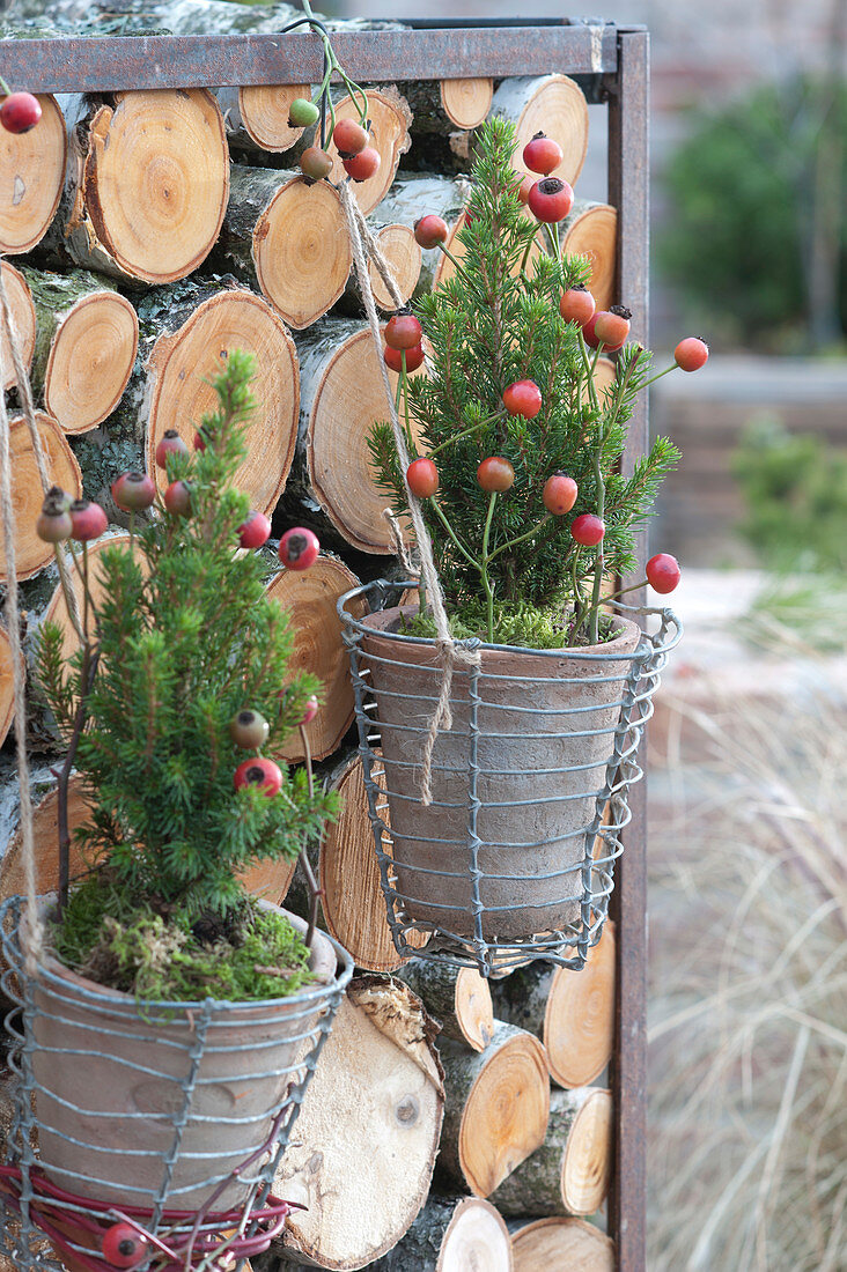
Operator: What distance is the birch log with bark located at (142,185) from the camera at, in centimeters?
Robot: around 88 centimeters
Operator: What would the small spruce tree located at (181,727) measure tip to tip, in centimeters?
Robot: around 25 centimeters
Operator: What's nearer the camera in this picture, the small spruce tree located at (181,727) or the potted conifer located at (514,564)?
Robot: the small spruce tree
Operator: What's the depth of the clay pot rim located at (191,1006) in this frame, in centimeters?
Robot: around 78 centimeters
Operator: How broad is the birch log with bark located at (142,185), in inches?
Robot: around 3 inches
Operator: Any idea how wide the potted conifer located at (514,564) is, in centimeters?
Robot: around 14 centimeters
